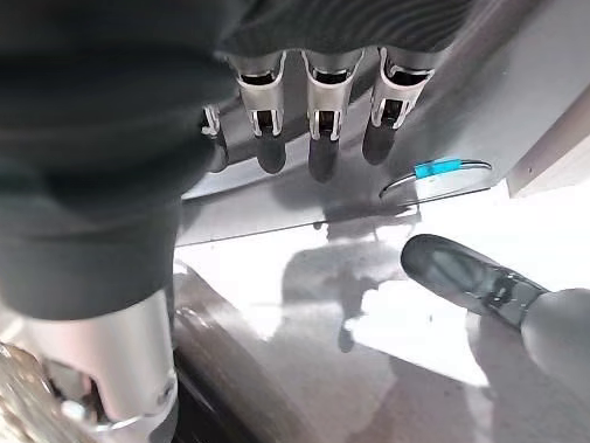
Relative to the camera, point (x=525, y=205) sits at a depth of 48.3cm.
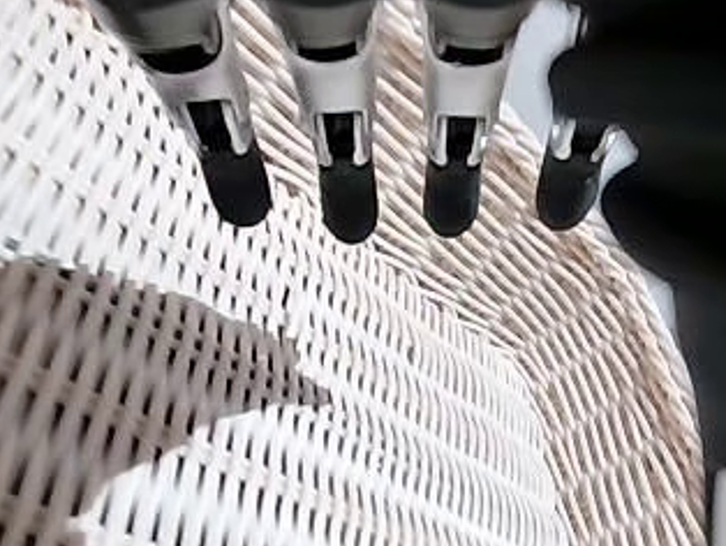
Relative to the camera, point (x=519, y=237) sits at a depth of 28.6cm.
